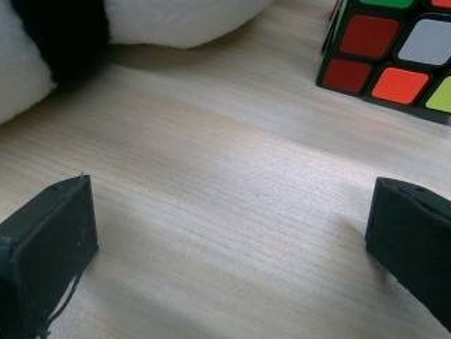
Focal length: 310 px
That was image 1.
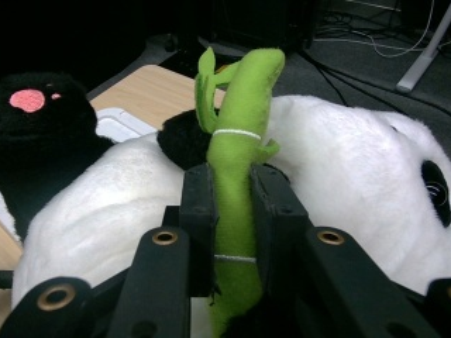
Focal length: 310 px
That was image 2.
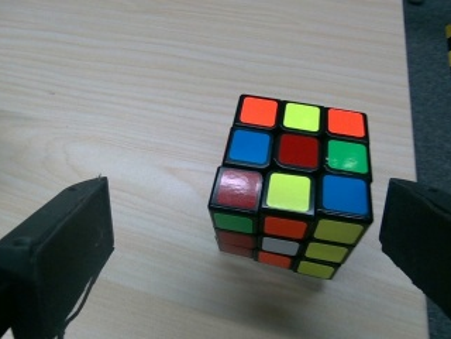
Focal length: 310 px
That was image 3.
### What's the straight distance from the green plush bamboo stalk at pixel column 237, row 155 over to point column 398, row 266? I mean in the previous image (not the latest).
5.7 centimetres

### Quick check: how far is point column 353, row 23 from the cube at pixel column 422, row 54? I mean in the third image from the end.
2.5 centimetres

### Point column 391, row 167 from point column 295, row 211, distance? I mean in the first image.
4.1 centimetres

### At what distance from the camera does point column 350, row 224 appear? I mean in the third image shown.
10.4 centimetres

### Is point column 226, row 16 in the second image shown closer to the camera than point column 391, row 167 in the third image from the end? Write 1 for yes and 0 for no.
0

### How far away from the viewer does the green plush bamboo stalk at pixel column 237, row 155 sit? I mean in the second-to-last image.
9.7 centimetres

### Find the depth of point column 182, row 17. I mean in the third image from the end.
9.9 centimetres

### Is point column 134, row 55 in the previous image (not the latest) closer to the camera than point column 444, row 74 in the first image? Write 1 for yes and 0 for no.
0

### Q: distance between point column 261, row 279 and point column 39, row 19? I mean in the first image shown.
9.5 centimetres

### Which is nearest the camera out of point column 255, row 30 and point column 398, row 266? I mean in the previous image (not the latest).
point column 398, row 266

